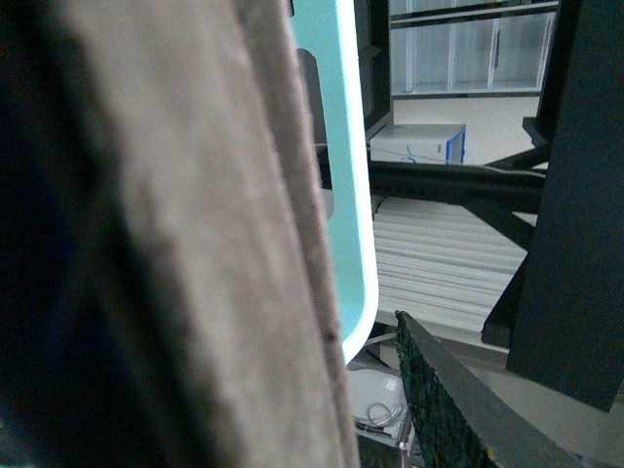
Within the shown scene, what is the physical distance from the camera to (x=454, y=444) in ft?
0.228

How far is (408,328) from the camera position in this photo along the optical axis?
9.0 cm

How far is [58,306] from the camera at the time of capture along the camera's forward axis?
64 mm

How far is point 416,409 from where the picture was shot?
8.6 centimetres

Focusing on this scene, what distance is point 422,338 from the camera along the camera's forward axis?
0.286 feet

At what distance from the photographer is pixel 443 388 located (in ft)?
0.242

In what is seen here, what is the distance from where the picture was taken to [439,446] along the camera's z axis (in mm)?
76

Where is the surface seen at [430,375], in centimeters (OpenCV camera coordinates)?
(2.4, 2.8, 7.9)

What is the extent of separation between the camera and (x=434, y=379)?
0.254 feet

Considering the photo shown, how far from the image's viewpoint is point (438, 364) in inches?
3.12
